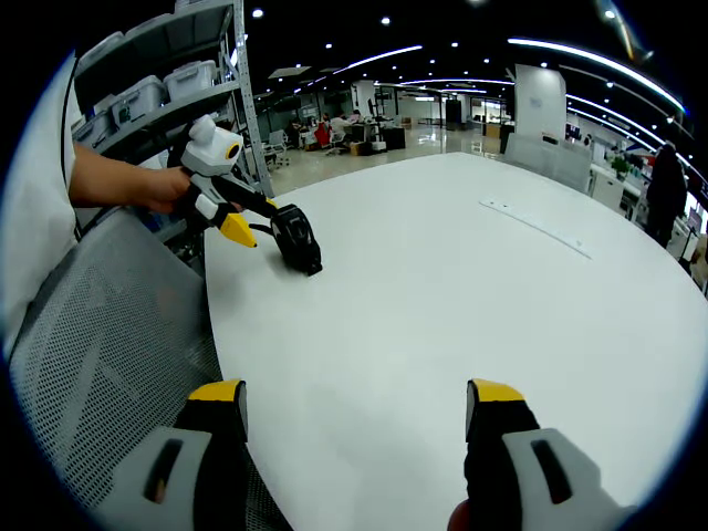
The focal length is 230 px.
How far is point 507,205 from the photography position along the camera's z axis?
1.512 feet

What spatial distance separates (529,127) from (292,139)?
583.4cm

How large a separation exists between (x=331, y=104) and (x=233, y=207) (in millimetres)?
6656

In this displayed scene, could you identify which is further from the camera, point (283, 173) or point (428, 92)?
point (428, 92)

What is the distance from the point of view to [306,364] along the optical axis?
218 mm

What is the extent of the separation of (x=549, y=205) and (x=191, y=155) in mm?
779

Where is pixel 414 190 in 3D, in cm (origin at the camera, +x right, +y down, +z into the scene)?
(14.1, -20.9, 55.5)

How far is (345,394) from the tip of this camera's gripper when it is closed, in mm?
81

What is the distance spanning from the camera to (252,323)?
0.27 m

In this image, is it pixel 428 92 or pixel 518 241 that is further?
pixel 428 92

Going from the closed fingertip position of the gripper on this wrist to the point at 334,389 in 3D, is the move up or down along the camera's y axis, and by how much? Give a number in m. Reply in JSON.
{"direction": "down", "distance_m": 0.045}

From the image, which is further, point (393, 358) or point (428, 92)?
point (428, 92)

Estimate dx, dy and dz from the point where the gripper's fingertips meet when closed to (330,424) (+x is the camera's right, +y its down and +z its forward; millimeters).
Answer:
(-28, 66, 42)

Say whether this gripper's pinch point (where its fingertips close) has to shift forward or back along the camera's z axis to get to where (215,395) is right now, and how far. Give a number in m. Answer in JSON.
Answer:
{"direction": "back", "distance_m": 0.062}

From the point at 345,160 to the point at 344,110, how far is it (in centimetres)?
274.7

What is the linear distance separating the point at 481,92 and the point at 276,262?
6925 millimetres

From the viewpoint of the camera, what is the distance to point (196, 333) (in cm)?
25.6

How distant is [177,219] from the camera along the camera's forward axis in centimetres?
86.3

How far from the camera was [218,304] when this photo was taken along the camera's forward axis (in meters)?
0.30

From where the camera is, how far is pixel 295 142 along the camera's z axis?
5287mm

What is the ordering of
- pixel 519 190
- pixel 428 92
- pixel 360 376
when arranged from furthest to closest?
pixel 428 92 > pixel 519 190 > pixel 360 376

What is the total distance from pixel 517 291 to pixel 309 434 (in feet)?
0.96

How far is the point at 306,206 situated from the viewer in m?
0.54

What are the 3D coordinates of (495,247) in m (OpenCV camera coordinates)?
(0.223, -0.043, 0.336)

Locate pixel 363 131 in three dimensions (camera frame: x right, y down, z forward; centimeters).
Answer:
(9.7, -287.7, 411.5)

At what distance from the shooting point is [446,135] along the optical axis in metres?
4.64

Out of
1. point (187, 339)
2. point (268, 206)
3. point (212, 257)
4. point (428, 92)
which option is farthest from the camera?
point (428, 92)
